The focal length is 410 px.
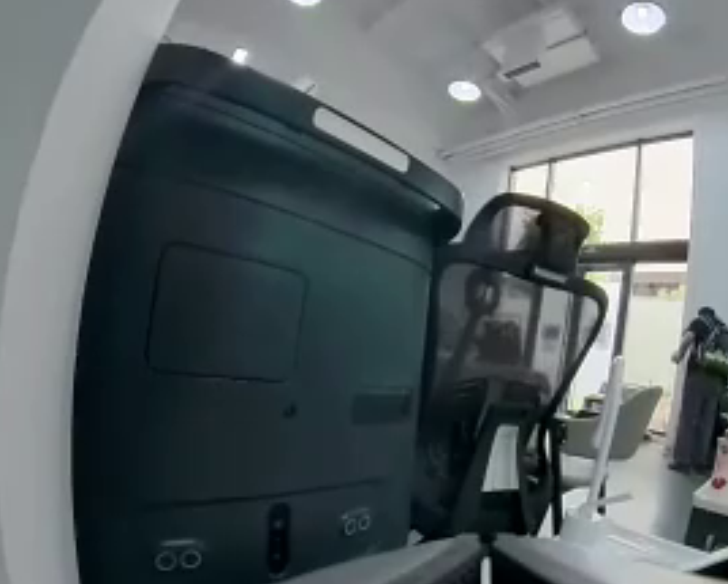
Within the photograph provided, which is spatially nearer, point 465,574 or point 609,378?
point 465,574

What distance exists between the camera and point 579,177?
513.4cm

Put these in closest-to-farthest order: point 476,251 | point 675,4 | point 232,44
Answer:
point 476,251, point 675,4, point 232,44

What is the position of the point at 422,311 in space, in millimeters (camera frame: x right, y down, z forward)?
(84, 27, 594)

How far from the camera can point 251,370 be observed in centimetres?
42.3

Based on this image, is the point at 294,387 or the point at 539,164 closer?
the point at 294,387

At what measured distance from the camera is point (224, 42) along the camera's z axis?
4897 mm

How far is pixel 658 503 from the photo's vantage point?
6.892 feet

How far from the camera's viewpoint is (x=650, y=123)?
4.199 metres

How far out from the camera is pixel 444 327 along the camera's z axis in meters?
0.813

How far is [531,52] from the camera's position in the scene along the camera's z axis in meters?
4.347

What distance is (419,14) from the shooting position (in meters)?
4.689

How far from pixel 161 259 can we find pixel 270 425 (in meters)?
0.197

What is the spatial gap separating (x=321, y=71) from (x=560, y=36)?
3.078 meters

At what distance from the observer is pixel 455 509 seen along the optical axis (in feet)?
2.589

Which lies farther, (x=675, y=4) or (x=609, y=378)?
(x=675, y=4)

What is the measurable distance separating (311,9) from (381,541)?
6088 mm

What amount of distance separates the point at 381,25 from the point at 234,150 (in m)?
5.709

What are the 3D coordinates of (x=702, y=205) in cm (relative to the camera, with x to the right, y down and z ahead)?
(369.1, -110.4, 357.4)

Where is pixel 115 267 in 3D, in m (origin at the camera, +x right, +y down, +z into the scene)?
(-0.223, -0.025, 0.361)

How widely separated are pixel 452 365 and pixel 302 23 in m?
5.694

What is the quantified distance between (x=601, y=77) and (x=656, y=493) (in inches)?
194.44

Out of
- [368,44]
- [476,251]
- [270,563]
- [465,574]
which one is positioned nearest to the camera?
[465,574]
